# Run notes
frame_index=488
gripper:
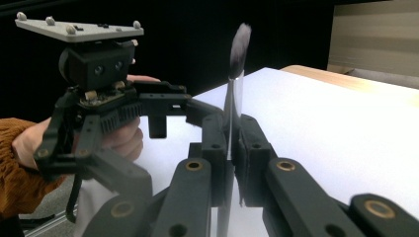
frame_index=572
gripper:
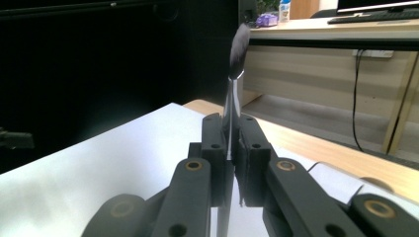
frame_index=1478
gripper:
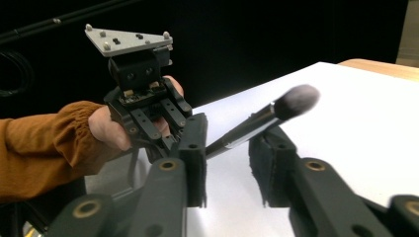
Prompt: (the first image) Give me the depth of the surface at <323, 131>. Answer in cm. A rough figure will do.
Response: Around 32 cm.

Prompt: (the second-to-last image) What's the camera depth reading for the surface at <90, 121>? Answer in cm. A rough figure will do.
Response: Around 102 cm.

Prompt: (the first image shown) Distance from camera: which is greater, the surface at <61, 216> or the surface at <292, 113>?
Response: The surface at <61, 216>.

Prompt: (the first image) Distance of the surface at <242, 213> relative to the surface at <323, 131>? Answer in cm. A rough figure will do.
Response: Around 18 cm.

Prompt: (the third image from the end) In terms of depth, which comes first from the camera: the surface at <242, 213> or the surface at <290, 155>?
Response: The surface at <242, 213>.

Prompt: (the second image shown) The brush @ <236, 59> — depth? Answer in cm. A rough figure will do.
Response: Around 9 cm.

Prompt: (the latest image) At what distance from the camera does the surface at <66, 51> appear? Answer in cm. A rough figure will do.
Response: Around 82 cm.

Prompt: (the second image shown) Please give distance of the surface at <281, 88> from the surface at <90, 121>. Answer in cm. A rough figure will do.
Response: Around 127 cm.

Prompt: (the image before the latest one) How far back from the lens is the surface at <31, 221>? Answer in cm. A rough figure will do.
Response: Around 33 cm.

